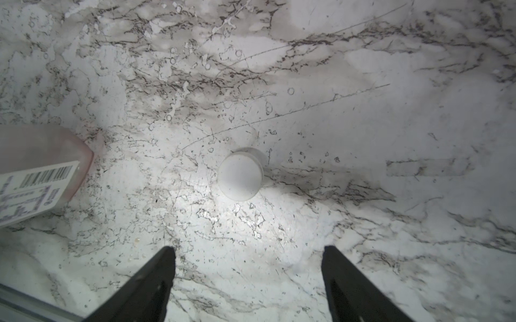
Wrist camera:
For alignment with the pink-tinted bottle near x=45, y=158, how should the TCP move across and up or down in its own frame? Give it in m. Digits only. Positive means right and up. [-0.151, 0.028]
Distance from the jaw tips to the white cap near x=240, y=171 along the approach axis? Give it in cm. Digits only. 6.6
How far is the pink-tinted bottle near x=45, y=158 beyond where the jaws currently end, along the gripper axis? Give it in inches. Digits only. 2.1
